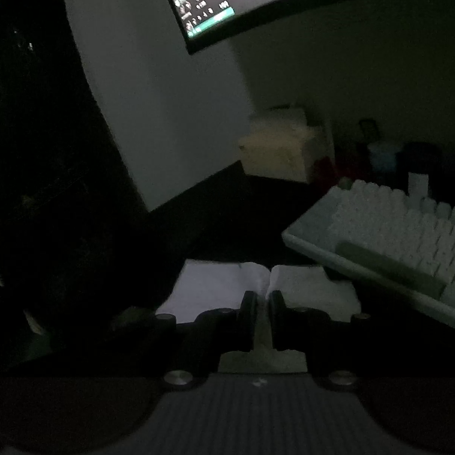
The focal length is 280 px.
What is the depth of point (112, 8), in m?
0.726
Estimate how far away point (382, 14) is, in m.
0.317
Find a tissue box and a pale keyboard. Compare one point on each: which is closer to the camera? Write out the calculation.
Tissue box: pixel (281, 154), depth ≈ 44.7 cm
Pale keyboard: pixel (449, 256), depth ≈ 21.6 cm
Depths: 21.6 < 44.7
Closer to the camera: pale keyboard
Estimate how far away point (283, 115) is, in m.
0.457
